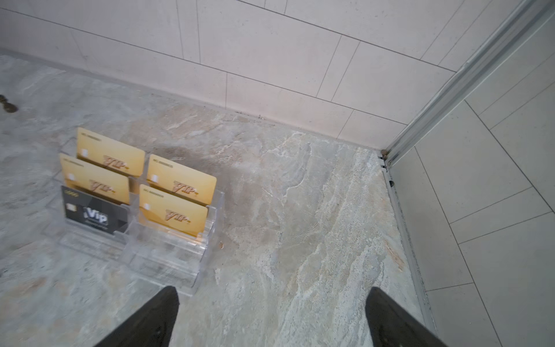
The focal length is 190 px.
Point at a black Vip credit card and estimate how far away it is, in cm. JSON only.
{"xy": [95, 212], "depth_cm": 24.7}
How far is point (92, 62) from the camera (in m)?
0.472
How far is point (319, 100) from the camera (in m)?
0.475
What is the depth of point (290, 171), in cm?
43.5
